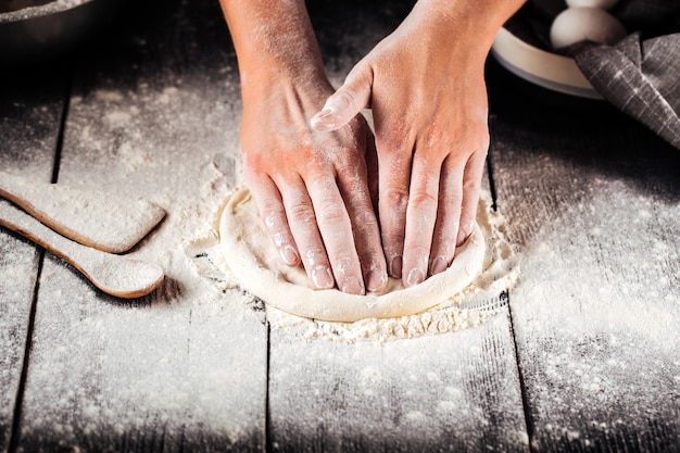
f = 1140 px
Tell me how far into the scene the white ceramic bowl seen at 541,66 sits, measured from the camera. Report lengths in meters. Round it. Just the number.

0.92

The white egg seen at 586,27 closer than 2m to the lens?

yes

